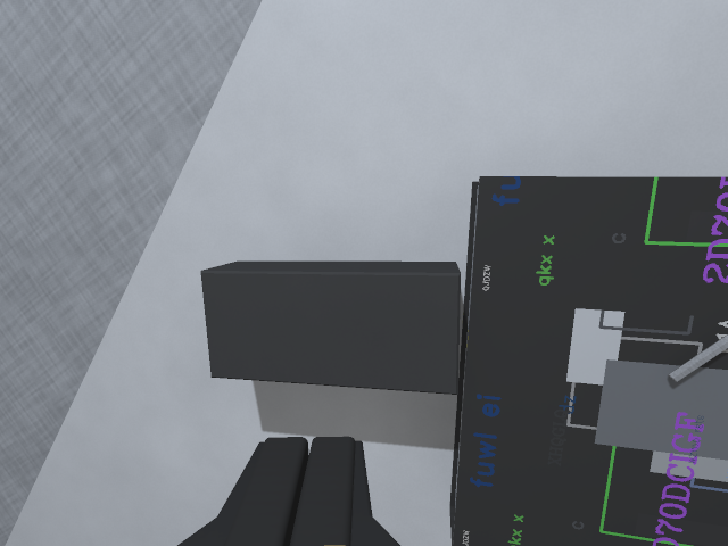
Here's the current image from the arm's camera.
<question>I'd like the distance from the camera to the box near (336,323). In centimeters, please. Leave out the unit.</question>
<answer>12.7</answer>
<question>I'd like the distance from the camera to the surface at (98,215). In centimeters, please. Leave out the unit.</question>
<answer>17.4</answer>
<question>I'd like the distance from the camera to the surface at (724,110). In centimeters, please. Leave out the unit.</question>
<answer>11.9</answer>
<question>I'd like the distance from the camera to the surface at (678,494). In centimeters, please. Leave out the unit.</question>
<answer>12.0</answer>
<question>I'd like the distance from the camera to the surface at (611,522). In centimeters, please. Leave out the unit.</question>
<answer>12.6</answer>
